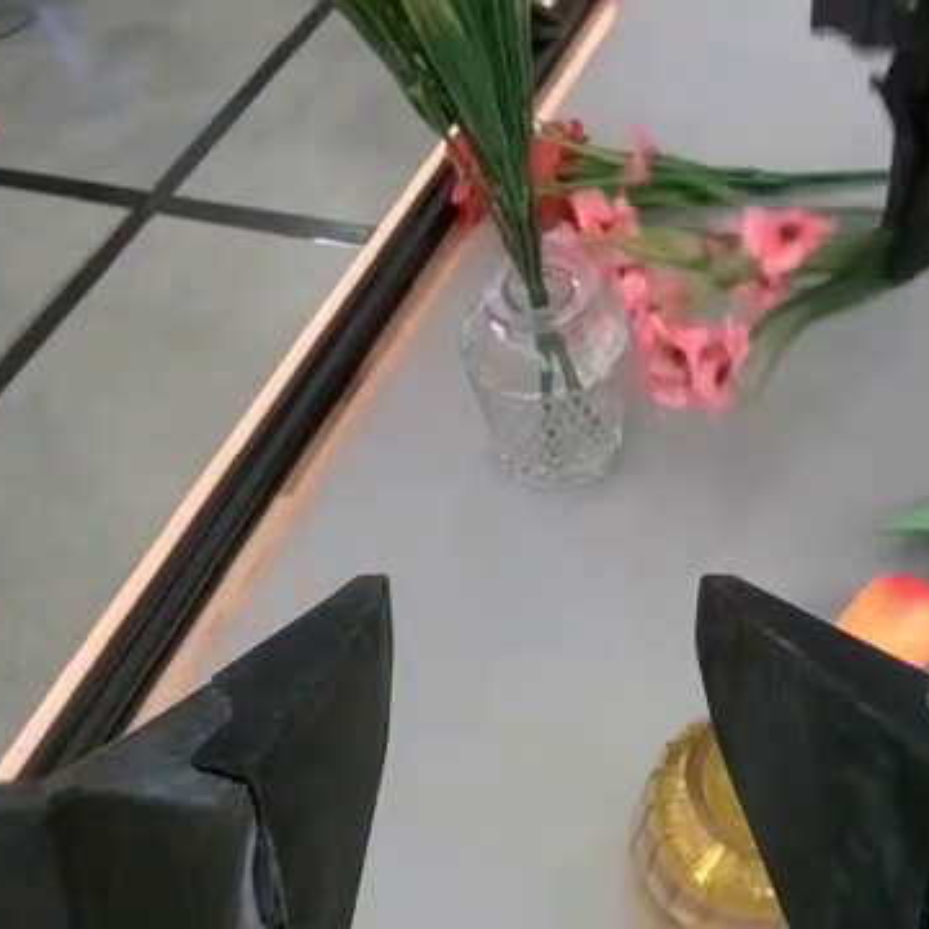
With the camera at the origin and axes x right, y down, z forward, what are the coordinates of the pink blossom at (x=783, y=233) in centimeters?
(14.3, -10.9, 37.7)
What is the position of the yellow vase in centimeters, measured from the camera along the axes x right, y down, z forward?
(6.4, 11.0, 22.0)
